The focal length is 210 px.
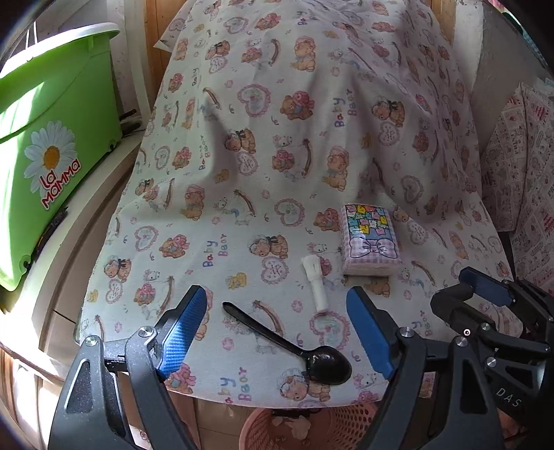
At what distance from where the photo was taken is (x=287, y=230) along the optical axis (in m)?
0.220

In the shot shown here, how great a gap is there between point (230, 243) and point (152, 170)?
0.168m

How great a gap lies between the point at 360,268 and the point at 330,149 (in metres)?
0.122

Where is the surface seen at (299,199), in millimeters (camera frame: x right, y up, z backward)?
(26, 35, -236)

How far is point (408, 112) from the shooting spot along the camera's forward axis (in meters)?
0.166

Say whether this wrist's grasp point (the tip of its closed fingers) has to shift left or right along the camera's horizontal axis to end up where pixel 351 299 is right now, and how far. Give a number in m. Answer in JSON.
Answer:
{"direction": "right", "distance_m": 0.041}

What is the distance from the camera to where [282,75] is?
172 millimetres

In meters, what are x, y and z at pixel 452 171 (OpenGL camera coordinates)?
(0.253, 0.085, -0.217)

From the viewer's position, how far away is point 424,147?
18.3 centimetres

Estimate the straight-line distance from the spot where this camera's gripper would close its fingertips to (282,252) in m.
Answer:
0.074

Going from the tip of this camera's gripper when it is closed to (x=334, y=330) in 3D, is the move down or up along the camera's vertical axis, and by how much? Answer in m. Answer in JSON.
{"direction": "down", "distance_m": 0.046}

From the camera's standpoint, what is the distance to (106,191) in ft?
0.864

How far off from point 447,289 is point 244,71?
0.879ft

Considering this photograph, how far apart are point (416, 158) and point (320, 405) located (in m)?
0.257

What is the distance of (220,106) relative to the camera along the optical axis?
0.192 m

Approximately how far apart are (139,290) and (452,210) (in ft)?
1.384

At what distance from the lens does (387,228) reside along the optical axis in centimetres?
18.5

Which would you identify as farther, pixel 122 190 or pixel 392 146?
pixel 122 190

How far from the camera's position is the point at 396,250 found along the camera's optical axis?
0.169 metres

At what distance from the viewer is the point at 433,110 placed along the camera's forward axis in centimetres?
18.3

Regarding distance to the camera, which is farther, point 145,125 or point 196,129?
point 145,125

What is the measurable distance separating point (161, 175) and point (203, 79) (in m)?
0.135

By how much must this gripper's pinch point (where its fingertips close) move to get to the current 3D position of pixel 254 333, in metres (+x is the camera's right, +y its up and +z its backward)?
(-0.016, -0.046, -0.022)

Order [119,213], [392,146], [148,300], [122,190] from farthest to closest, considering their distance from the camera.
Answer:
1. [122,190]
2. [119,213]
3. [392,146]
4. [148,300]

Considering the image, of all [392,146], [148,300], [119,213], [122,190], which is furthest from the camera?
[122,190]

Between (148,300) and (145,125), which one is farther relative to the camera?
(145,125)

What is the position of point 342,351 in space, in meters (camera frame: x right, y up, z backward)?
(0.052, -0.094, -0.142)
